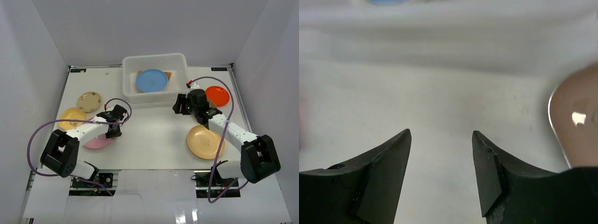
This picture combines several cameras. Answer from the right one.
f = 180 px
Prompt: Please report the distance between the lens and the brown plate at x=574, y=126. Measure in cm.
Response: Its depth is about 21.5 centimeters.

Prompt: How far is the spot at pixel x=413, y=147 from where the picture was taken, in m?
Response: That's 0.284 meters.

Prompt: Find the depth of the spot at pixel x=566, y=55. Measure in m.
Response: That's 0.222 meters.

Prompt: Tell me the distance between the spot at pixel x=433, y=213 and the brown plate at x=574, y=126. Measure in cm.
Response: About 22.5 centimeters, straight-line.

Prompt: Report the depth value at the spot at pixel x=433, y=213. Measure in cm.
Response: Looks like 27.0 centimeters.

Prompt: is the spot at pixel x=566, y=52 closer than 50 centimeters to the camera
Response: Yes.

